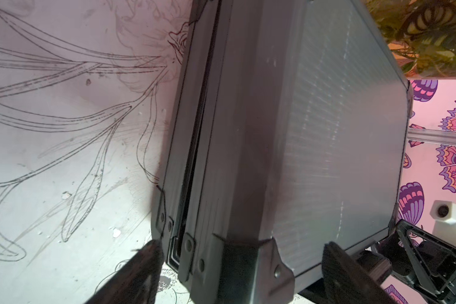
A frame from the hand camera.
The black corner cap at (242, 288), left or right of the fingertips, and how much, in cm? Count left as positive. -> 0.1
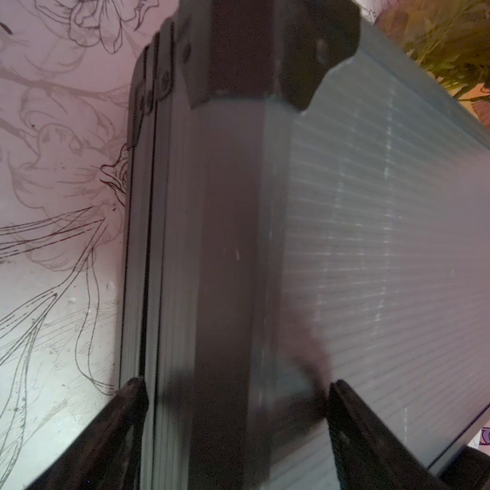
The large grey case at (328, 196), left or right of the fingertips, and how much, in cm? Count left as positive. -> -2.9
